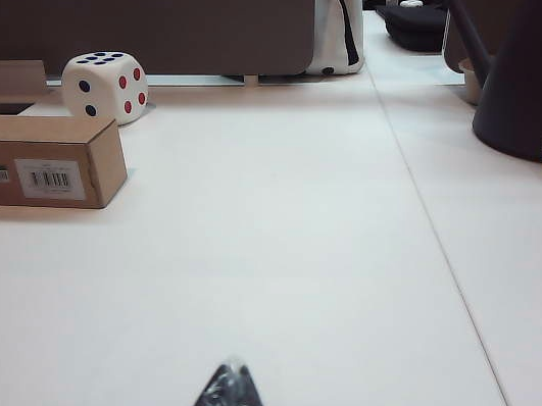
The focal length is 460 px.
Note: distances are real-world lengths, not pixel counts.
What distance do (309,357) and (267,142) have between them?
1.069 ft

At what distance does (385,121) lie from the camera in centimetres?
61.1

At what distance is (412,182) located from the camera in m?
0.469

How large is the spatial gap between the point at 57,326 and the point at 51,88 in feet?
1.864

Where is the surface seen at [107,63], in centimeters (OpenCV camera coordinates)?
(-20.8, -17.7, 58.9)

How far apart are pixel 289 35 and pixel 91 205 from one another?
0.418 m

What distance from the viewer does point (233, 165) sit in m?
0.512

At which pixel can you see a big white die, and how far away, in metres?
[103,86], 0.580 metres

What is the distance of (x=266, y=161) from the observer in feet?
1.697

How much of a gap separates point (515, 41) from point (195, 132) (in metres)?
0.383

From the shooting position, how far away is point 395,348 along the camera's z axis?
291mm

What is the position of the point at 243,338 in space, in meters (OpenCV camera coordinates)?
(-0.018, 0.086, 0.300)

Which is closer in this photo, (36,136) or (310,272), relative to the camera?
(310,272)

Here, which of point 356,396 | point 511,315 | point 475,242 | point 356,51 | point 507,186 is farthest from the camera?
point 356,51

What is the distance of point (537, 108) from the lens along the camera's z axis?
0.480 m

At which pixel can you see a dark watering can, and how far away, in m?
[541, 65], 0.468 m

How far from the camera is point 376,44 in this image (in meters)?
0.989

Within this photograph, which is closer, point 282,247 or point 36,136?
point 282,247

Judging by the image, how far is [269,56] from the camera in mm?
722
